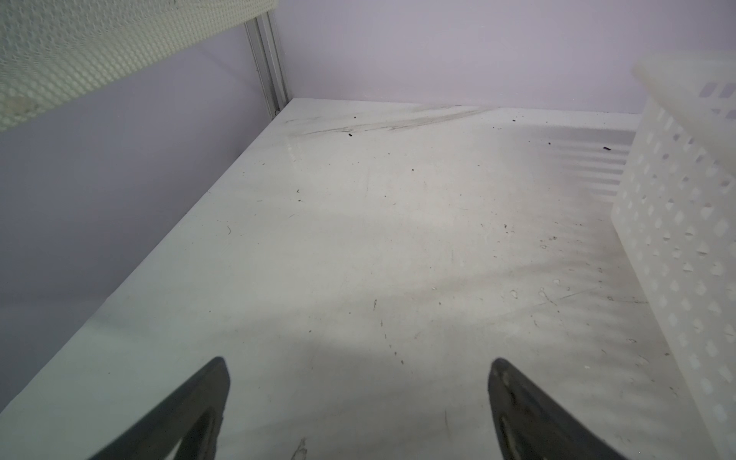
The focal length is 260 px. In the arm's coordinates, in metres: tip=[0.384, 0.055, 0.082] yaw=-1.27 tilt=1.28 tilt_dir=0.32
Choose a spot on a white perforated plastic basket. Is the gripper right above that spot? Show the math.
White perforated plastic basket: at (660, 186)
Spot straight below the gripper: (367, 423)
Gap right in the image ≈ 0.180 m
Gap up in the image ≈ 0.090 m
Image right, in the arm's axes = (cos(yaw), sin(yaw)) = (cos(-1.27), sin(-1.27)) = (0.296, -0.955)
Image up, in the arm's axes = (-sin(yaw), cos(yaw)) = (0.955, 0.296)
Move = gap right × image right + gap up × image up = 0.180 × (0.296, -0.955) + 0.090 × (0.955, 0.296) = (0.139, -0.145) m
Target = tip + move = (0.384, 0.055) + (0.139, -0.145) = (0.523, -0.090) m
Distance to move = √(0.139² + (-0.145)²) = 0.201 m
Lined up (within 0.02 m)? 0.201 ≥ 0.02, so no
